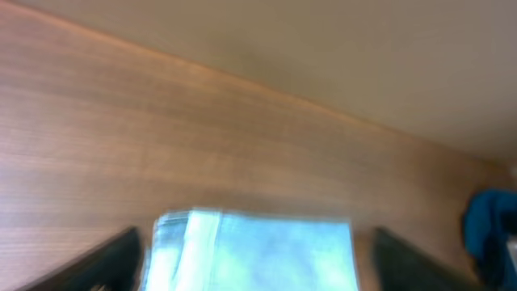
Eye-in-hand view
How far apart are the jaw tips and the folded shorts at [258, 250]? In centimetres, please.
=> 25.1
